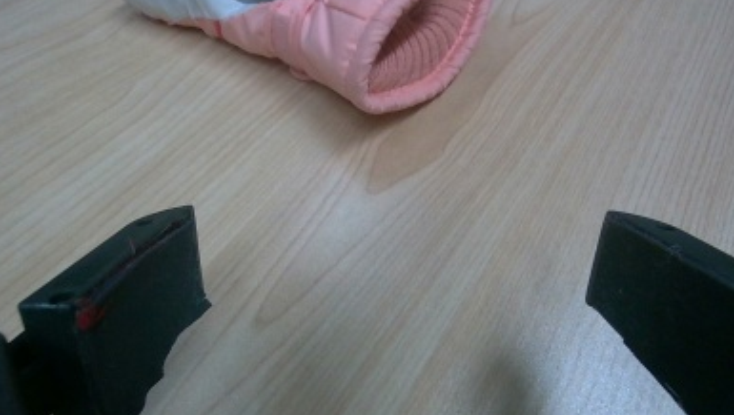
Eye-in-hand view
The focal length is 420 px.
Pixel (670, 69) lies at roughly 19 cm from the camera.
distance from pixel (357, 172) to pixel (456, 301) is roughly 6 cm
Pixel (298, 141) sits 17 cm from the camera.
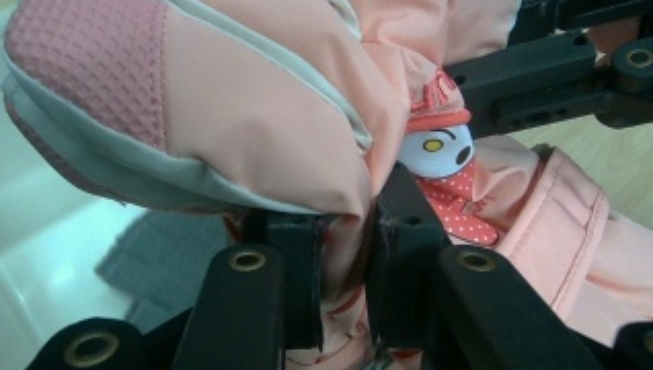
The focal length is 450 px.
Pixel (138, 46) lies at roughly 6 cm from the camera.
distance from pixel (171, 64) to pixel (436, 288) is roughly 5 cm
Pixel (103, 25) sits 6 cm from the camera.
